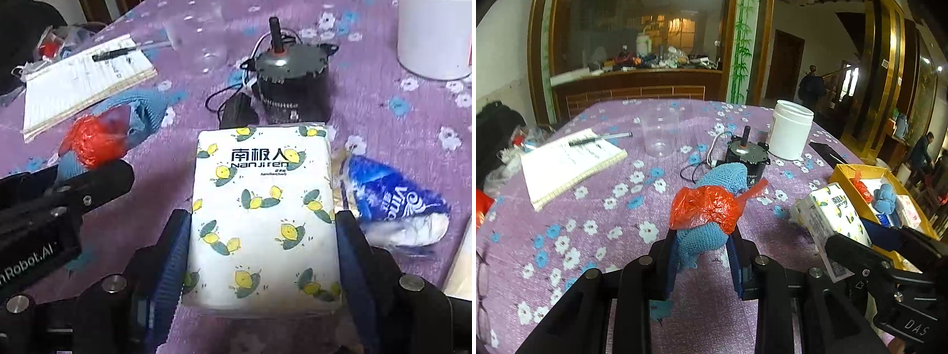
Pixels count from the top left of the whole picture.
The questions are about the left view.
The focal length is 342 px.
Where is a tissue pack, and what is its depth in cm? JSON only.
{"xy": [265, 192], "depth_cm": 11.3}
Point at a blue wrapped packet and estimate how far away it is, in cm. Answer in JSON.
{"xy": [395, 204], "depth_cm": 16.9}
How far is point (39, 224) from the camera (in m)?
0.095
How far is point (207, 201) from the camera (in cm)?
11.4
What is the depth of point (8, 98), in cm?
86.1
